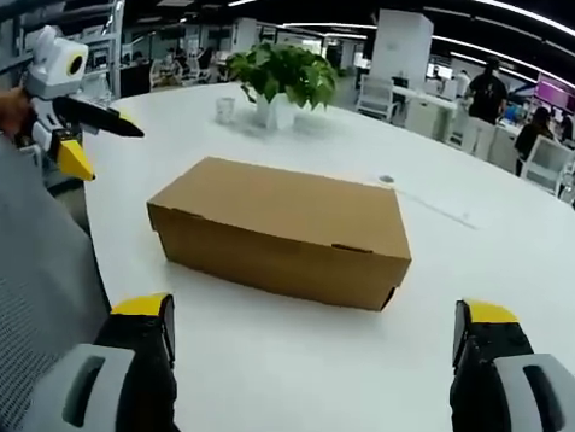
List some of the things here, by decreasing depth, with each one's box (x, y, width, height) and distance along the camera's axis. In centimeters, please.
white pillar: [340, 41, 16, 29], 548.8 cm
white pillar: [230, 18, 28, 35], 547.4 cm
white pillar: [370, 10, 64, 78], 484.9 cm
gray mesh chair: [356, 76, 41, 47], 325.4 cm
white cup: [216, 98, 19, 26], 85.5 cm
green potted plant: [228, 43, 108, 86], 72.4 cm
brown cardboard box: [148, 157, 263, 153], 24.1 cm

